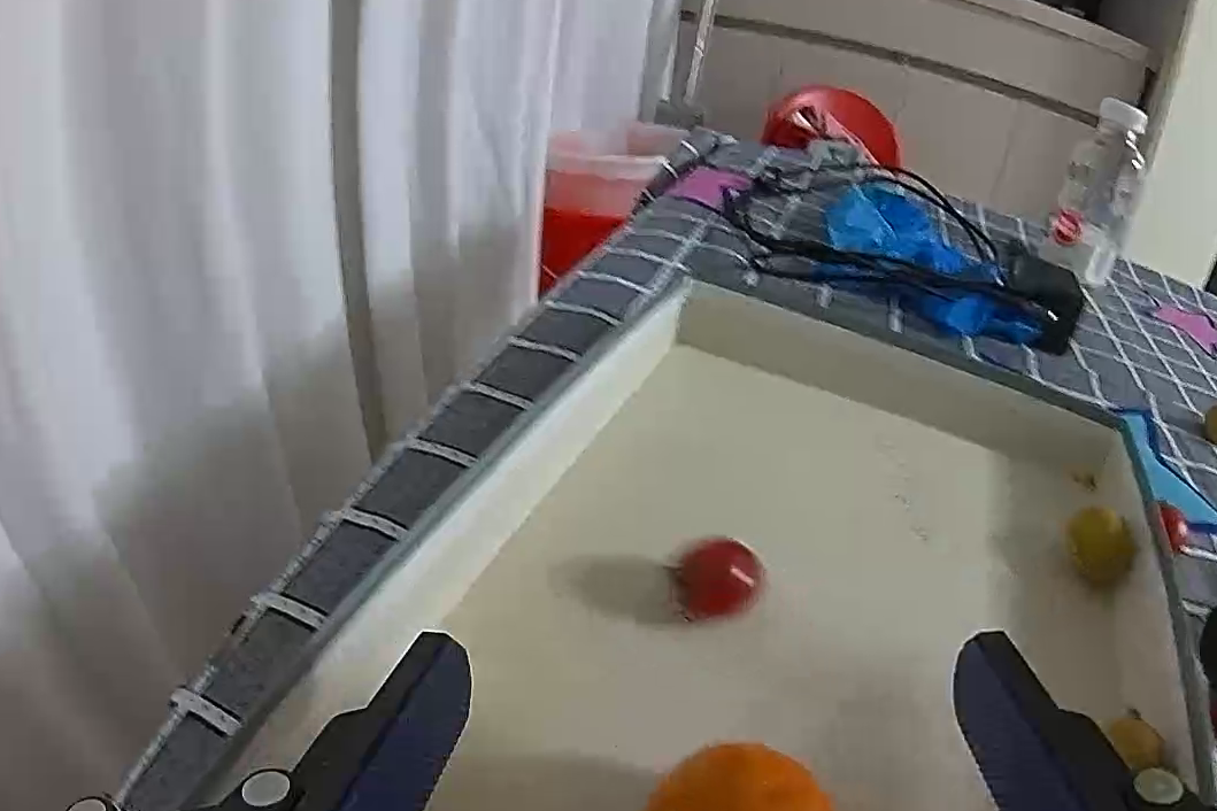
The direction the yellow-green fruit seen at (1099, 545) must move sideways to be horizontally centred in the image is left.
The side of the image the yellow-green fruit seen at (1099, 545) must move toward to reach the red tomato seen at (723, 576) is the left.
The photo shows the yellow-green fruit seen at (1099, 545), relative to the cream tray seen at (614, 384), on the right.
For the cream tray seen at (614, 384) versus the red tomato seen at (723, 576) in the camera frame, the vertical direction is up.
